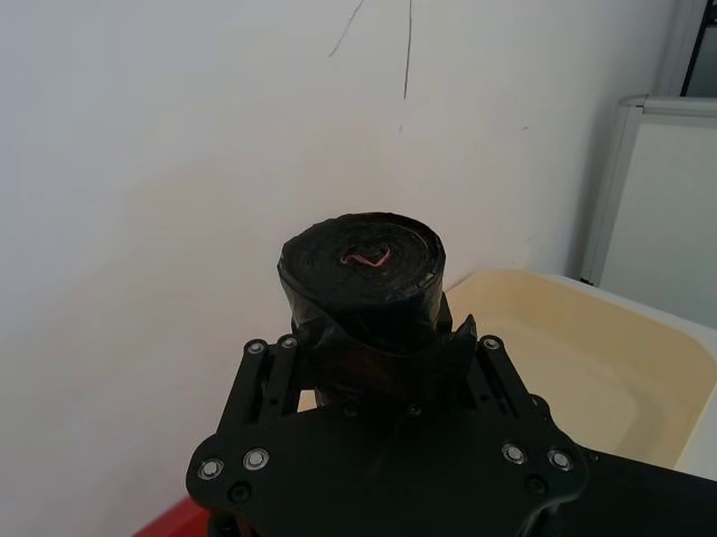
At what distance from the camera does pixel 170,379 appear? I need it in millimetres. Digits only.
296

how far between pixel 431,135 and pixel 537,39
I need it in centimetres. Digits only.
18.5

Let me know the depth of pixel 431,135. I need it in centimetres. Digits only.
39.7

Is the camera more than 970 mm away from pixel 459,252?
No.

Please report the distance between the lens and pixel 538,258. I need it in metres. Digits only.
0.659

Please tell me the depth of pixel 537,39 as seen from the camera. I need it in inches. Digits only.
18.2

